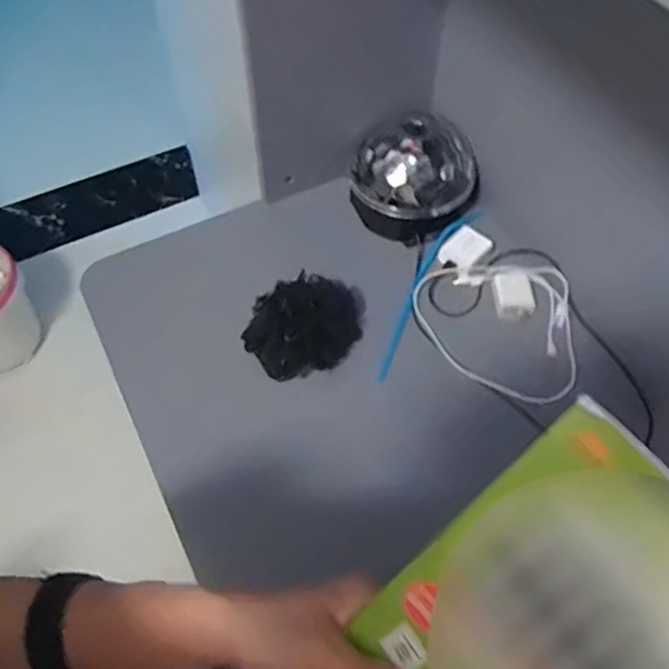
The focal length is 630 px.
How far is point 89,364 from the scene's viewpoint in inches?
62.84

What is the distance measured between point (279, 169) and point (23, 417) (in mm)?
1059

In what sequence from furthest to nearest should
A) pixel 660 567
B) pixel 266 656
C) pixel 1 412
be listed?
pixel 1 412 → pixel 266 656 → pixel 660 567

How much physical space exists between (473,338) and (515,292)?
8.4 centimetres

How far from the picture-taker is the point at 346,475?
0.679 meters

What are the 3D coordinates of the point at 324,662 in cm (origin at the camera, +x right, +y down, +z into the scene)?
(-0.5, 17.2, 33.7)

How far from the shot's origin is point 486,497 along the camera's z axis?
31.1 cm

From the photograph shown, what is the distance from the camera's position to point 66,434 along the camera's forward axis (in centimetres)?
157.5

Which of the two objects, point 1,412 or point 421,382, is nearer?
point 421,382

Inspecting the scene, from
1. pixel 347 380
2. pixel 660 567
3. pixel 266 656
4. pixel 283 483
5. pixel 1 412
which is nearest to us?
pixel 660 567

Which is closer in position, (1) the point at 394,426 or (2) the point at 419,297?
(1) the point at 394,426

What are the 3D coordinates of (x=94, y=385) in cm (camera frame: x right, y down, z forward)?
(-60.3, 12.7, 160.4)

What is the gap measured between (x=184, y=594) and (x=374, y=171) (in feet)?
1.786

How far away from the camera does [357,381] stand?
28.90 inches

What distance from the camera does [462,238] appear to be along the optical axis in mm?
811

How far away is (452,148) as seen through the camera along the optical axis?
2.473ft

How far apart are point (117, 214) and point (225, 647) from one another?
1.656 meters

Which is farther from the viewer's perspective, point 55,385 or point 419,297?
point 55,385

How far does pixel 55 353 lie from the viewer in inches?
62.07

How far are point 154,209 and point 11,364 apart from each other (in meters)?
0.584

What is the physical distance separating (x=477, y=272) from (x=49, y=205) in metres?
1.493

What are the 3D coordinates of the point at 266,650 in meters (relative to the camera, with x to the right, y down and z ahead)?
(-0.036, 0.169, 0.342)

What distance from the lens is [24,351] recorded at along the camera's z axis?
156.0cm
